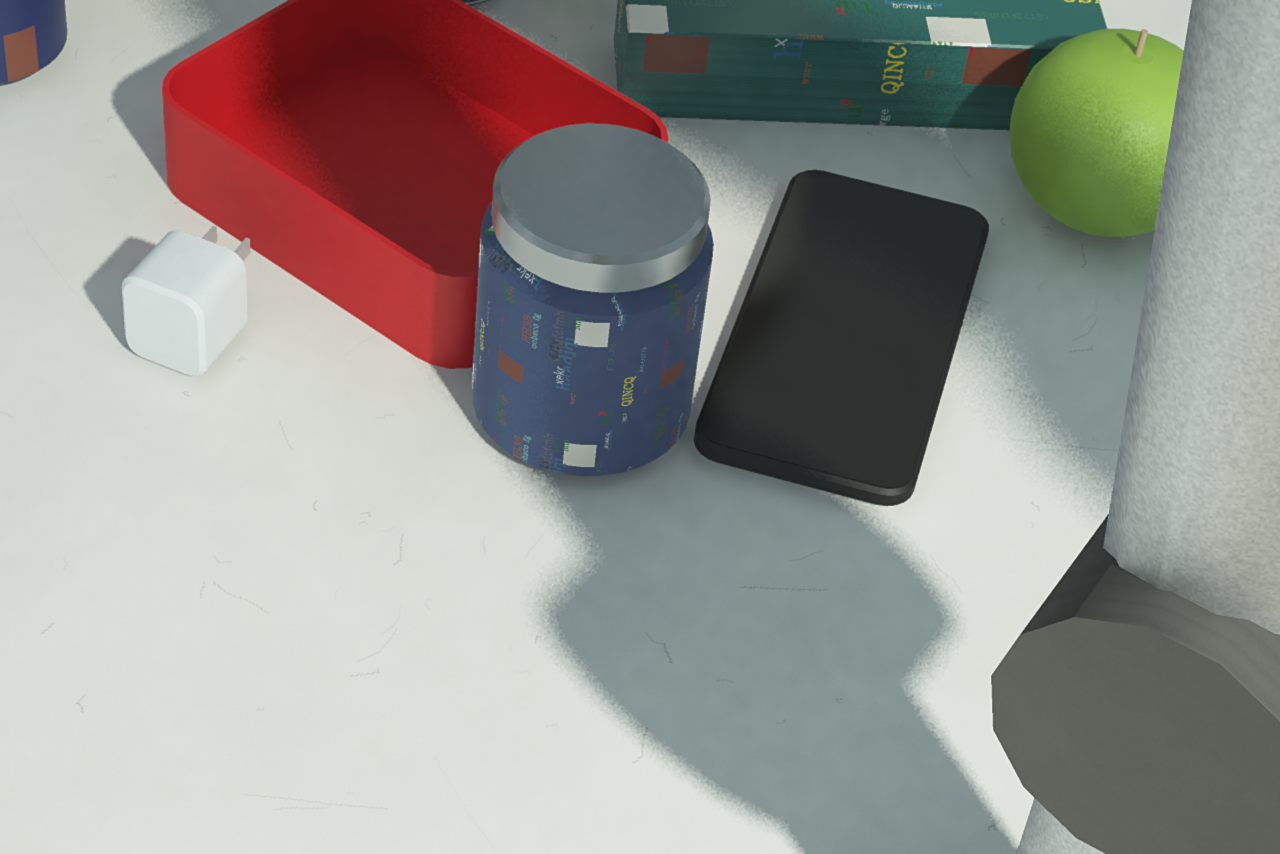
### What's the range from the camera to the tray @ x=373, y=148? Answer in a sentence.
In camera coordinates, the tray @ x=373, y=148 has a depth of 93.6cm.

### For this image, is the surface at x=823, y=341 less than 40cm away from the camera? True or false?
False

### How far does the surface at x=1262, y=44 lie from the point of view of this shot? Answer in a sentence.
From where the picture was taken, the surface at x=1262, y=44 is about 44.0cm away.

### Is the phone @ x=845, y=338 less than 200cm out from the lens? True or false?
True

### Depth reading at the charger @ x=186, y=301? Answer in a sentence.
The estimated depth of the charger @ x=186, y=301 from the camera is 82.4cm.

